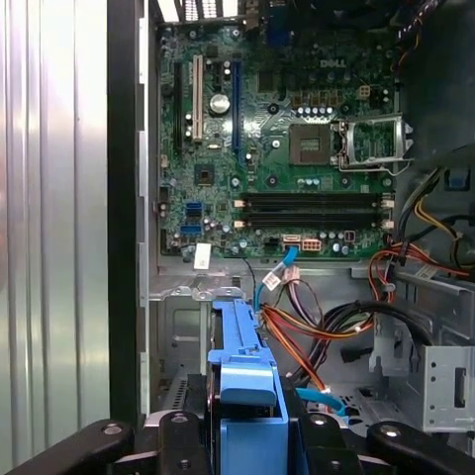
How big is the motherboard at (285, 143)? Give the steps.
Physical size ≈ 24.6 cm
Edges: (159, 140), (404, 146)
Size in the image = √((404 − 159)² + (146 − 140)²) = 245 px
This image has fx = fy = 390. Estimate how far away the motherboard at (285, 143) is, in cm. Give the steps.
Depth = focal length × physical size ÷ size in the image = 390 × 24.6 ÷ 245 = 39.2 cm
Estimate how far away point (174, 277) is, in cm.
39.8
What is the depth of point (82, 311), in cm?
44.6
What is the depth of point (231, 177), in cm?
41.1
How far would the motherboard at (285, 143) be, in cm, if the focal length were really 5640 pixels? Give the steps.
Depth = focal length × physical size ÷ size in the image = 5640 × 24.6 ÷ 245 = 566.3 cm
